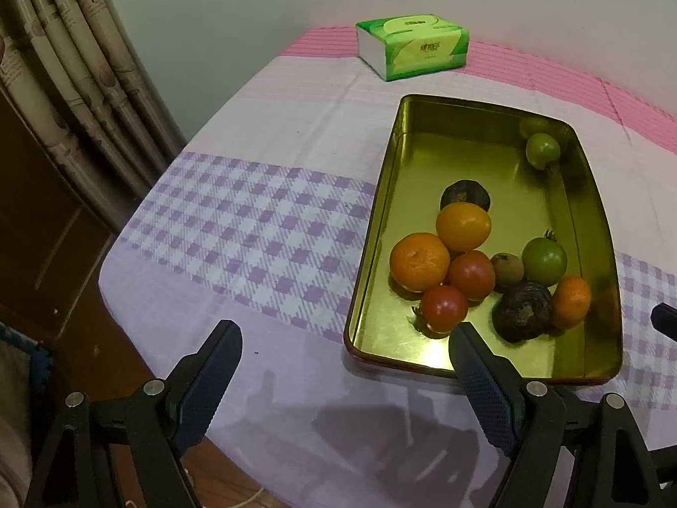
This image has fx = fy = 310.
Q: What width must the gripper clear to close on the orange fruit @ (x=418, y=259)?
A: About 1.6 inches across.
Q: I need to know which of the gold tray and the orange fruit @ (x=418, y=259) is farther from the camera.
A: the gold tray
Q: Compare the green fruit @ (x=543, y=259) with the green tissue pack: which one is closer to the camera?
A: The green fruit is closest.
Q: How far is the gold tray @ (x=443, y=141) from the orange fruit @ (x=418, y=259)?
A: About 6.1 inches apart.
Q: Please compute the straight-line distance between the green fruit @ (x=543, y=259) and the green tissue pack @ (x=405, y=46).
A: That's roughly 11.7 inches.
